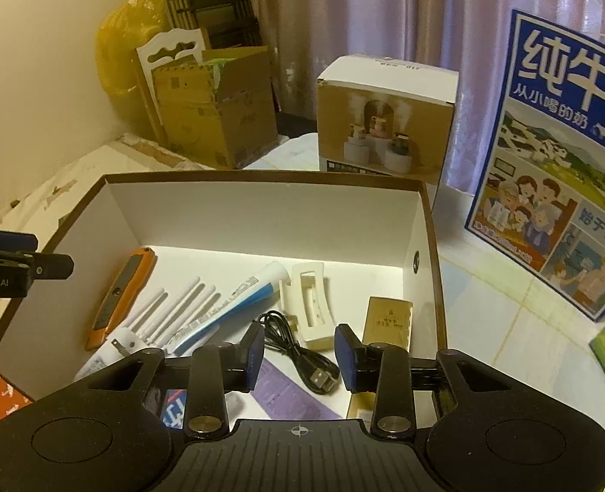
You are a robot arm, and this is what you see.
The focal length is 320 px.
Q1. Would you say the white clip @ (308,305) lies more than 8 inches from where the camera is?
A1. Yes.

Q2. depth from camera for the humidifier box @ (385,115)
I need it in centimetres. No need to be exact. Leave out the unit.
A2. 27

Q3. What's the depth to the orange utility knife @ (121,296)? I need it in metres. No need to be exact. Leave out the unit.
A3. 0.32

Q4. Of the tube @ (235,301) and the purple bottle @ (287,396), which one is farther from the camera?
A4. tube

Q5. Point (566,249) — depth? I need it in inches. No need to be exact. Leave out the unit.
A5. 10

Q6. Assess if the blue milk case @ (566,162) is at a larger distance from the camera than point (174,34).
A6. No.

